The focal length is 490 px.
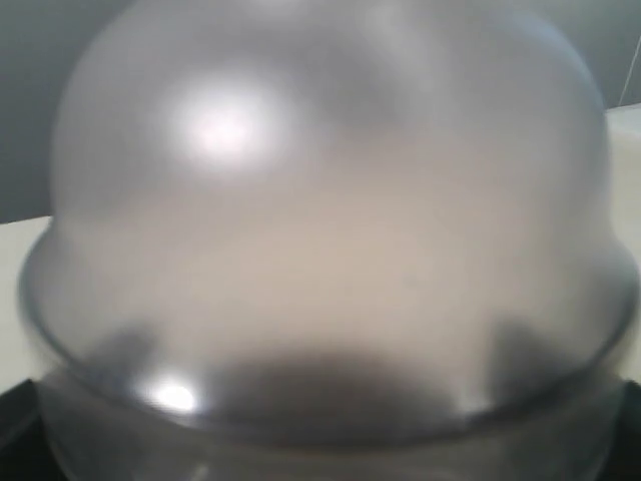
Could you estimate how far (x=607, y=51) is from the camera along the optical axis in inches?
53.07

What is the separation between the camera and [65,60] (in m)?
0.66

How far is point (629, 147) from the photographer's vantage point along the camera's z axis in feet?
2.15

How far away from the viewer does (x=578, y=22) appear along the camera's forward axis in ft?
3.99
